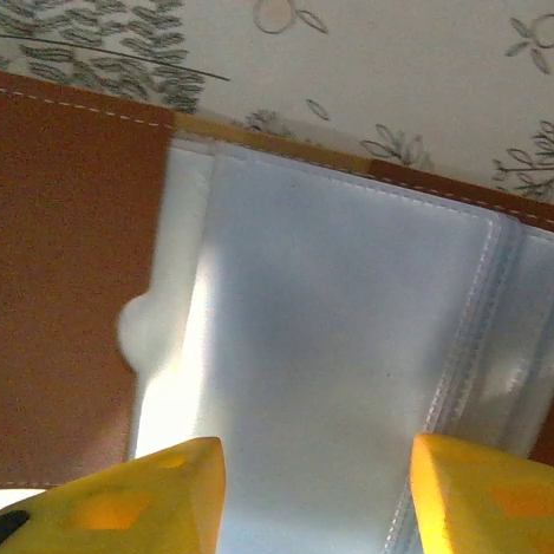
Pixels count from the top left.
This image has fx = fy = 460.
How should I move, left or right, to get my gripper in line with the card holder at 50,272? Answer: Left
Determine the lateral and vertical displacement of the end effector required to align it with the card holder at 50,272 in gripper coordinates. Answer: Left 61 millimetres and up 30 millimetres
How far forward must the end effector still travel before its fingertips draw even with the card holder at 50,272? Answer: Approximately 26 millimetres
